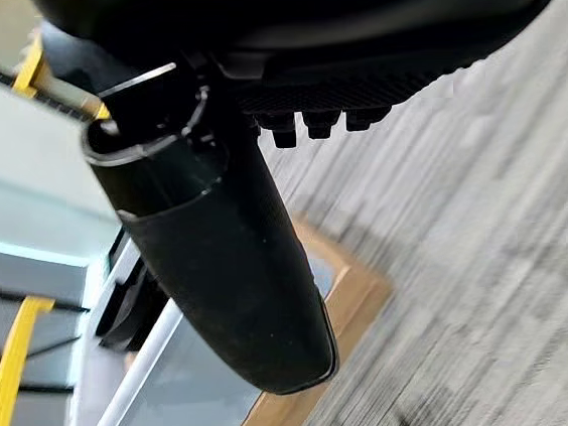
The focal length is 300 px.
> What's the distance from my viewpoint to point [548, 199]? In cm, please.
51.9 centimeters
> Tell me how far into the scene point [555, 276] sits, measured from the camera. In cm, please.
47.2 centimeters
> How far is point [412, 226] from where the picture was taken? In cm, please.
69.8 centimeters
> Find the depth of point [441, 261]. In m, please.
0.615 meters
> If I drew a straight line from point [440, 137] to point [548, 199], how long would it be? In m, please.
0.280 meters
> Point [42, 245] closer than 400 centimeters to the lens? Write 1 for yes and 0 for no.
1
